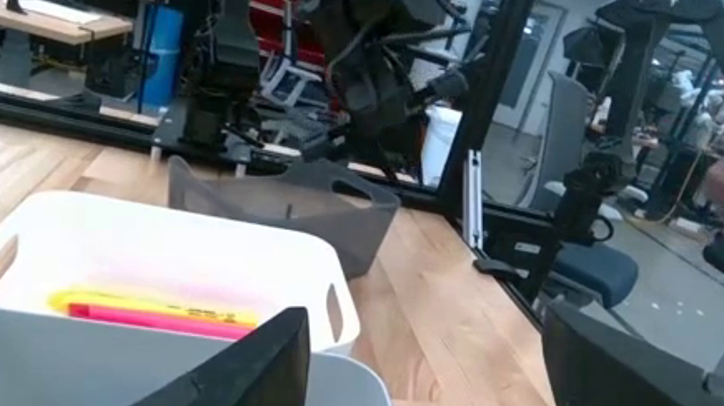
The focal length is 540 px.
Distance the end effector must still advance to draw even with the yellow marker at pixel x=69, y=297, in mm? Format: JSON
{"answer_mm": 231}

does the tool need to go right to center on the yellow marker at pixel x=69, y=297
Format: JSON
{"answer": false}

